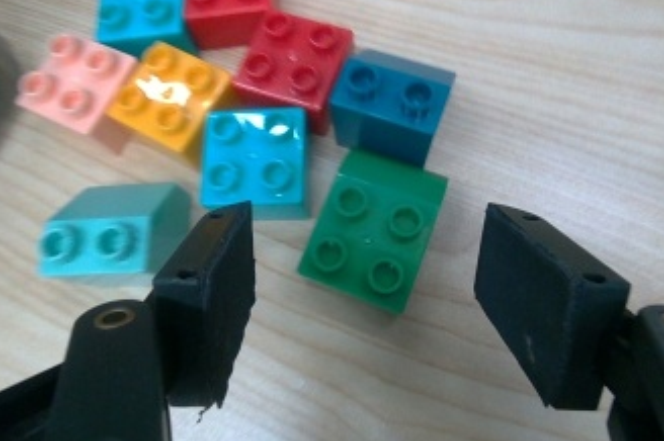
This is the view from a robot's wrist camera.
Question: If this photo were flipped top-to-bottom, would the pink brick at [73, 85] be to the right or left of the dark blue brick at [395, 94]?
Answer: Left

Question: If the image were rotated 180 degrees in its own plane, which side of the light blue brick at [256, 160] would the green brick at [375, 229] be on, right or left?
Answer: Left

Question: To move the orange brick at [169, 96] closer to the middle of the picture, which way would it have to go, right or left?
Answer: Right

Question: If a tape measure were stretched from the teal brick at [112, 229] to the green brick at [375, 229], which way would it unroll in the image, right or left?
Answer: Right

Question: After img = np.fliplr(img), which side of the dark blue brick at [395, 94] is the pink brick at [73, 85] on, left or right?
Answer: Right

